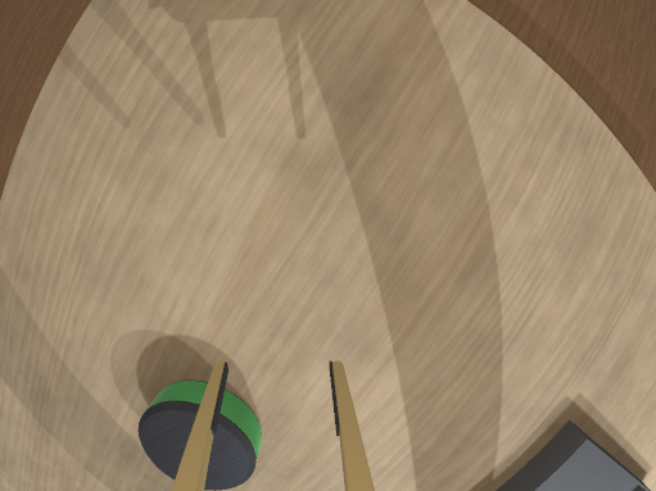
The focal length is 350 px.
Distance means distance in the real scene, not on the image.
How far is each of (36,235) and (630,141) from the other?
5.411 ft

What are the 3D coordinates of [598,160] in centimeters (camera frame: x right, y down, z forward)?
(20.1, -6.1, 19.6)

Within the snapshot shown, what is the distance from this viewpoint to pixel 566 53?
893mm

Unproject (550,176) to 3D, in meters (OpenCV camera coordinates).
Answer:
(0.150, -0.046, 0.197)

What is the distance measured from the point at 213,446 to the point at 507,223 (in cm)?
23.6

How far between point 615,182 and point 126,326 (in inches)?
14.82

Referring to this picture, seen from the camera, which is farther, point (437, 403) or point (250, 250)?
point (437, 403)

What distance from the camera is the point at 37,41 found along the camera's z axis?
828 mm

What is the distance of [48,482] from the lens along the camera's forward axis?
243 mm

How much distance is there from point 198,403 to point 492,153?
23.9cm

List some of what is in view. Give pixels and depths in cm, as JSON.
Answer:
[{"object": "can", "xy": [176, 424], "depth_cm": 18.3}]

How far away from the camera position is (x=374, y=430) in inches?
8.86

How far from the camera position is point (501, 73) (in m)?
0.186

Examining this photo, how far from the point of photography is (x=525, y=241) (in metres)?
0.204

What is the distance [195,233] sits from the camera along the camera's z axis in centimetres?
19.9

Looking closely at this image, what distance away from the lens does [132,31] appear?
0.572 feet
